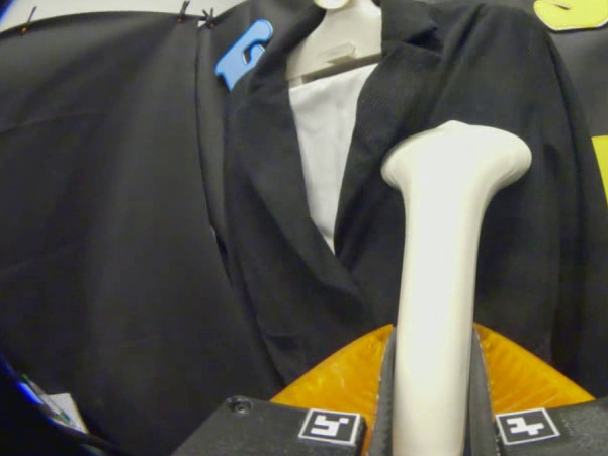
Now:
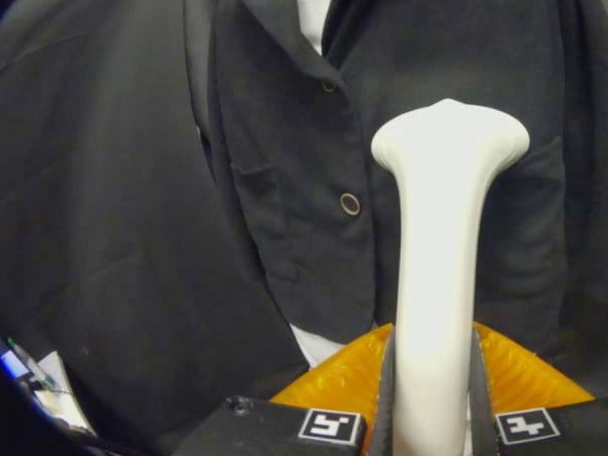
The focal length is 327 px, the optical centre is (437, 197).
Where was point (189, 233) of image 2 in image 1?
[205, 326]
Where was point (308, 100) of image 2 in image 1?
[325, 295]
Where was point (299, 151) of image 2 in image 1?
[321, 332]
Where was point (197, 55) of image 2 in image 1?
[210, 153]
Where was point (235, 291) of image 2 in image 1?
[248, 380]
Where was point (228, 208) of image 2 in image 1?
[253, 347]
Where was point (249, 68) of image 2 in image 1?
[264, 245]
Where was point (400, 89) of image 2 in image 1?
hidden
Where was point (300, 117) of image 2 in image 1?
[319, 307]
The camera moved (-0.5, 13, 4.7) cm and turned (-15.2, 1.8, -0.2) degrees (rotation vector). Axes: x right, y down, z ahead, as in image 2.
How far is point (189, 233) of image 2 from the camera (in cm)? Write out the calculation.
In image 1: (205, 326)
Lens distortion: too large to triangulate
Depth ≈ 75.9 cm
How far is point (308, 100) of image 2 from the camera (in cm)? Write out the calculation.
In image 1: (325, 295)
Lens distortion: too large to triangulate
Depth ≈ 26.5 cm
